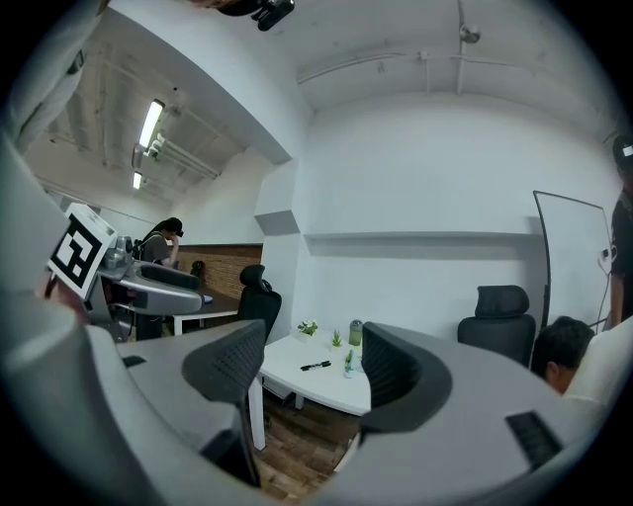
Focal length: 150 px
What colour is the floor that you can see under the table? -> The floor is brown.
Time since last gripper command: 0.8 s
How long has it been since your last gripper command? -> It has been 0.8 s since my last gripper command.
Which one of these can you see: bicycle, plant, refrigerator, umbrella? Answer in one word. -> Plant
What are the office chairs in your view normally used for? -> They are used for sitting on, usually at a desk or table.
Compute the norm of the vector from the spot at [224, 160] to the green bottle at [356, 332]. [meters] Reply in plain English. -> Approximately 3.395 m.
